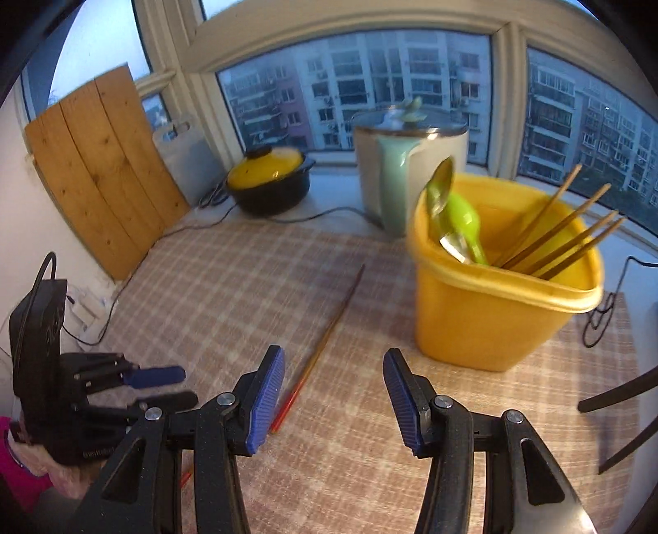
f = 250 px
- the green spoon @ 462,222 compared to the bin @ 494,311, nearer: the bin
